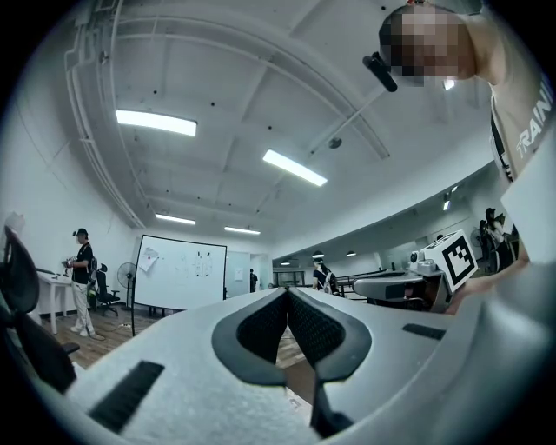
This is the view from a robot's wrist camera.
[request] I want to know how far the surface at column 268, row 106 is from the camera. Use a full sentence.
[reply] The surface at column 268, row 106 has a depth from the camera of 68.7 inches.
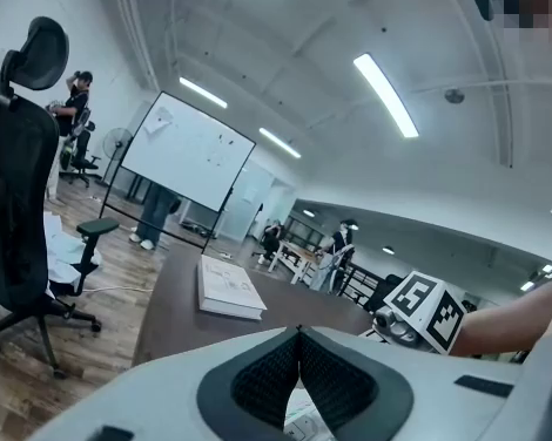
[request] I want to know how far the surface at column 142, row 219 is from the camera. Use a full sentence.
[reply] The surface at column 142, row 219 has a depth from the camera of 74.4 inches.
